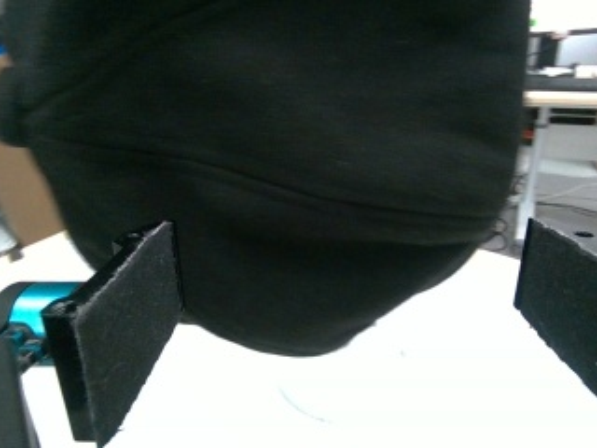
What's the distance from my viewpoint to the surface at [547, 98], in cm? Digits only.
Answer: 128.7
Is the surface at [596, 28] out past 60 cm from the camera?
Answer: Yes
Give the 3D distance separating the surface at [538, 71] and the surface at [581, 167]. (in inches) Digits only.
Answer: 39.9
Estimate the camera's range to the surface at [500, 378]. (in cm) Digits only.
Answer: 37.2
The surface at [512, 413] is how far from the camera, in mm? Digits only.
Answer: 340
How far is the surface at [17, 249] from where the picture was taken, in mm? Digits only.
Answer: 710
